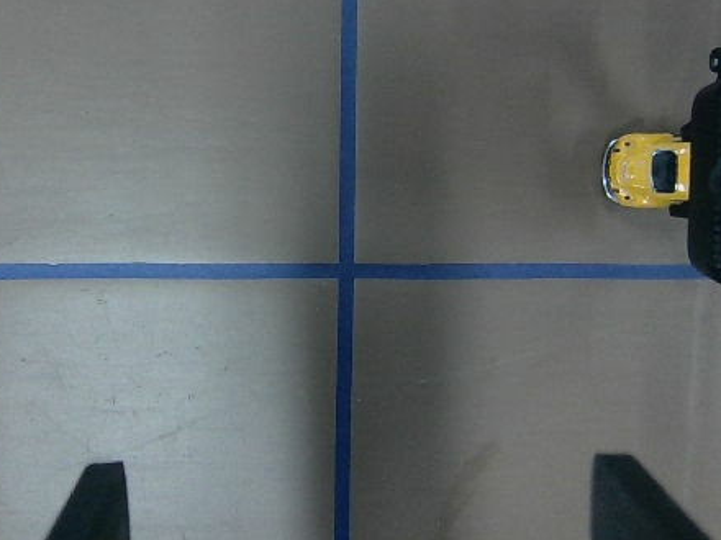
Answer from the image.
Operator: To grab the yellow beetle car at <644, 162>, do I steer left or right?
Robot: right
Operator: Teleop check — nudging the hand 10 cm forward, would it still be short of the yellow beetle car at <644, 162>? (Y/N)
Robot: Y
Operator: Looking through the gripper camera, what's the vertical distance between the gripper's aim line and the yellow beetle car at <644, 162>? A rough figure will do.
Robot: 5 cm up
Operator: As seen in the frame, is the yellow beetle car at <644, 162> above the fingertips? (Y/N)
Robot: Y
